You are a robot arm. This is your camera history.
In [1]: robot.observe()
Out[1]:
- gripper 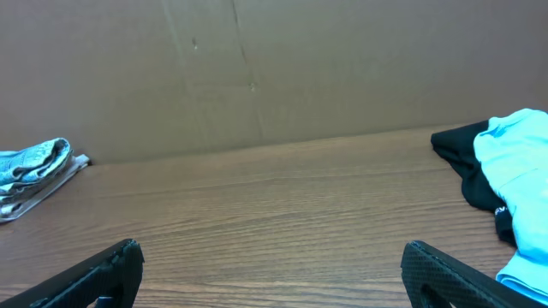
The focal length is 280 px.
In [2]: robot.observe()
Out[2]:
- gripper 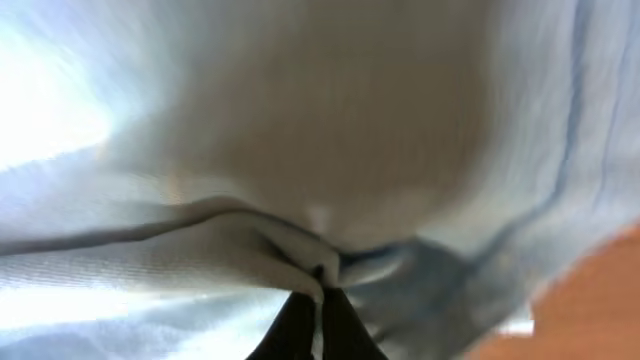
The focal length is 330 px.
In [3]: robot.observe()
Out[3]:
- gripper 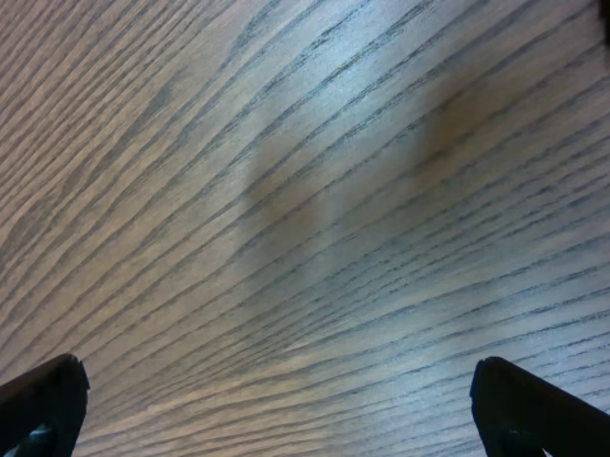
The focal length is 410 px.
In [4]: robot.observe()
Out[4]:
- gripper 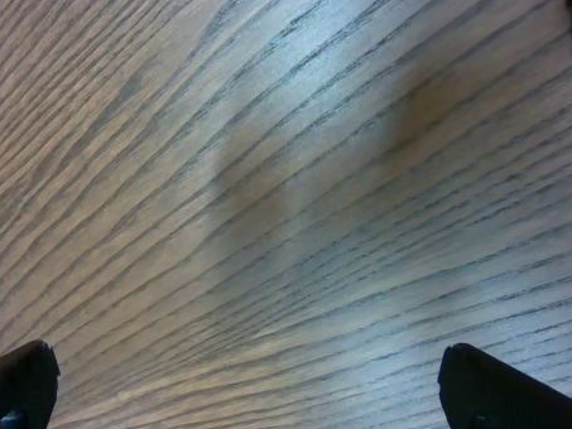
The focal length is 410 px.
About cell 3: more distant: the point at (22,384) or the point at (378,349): the point at (378,349)
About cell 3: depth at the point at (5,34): 0.162 m
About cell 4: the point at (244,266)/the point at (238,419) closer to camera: the point at (244,266)
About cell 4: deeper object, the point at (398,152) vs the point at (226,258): the point at (226,258)
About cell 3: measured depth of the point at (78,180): 0.178 m
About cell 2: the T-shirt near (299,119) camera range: 0.093 m
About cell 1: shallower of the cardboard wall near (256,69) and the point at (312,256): the point at (312,256)
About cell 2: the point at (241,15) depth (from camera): 0.075 m
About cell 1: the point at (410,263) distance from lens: 0.091 m
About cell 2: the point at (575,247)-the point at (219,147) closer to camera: the point at (219,147)
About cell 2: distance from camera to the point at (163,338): 0.133 m
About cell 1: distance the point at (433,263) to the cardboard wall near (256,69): 0.559 m
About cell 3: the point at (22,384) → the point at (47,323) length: 0.169 m
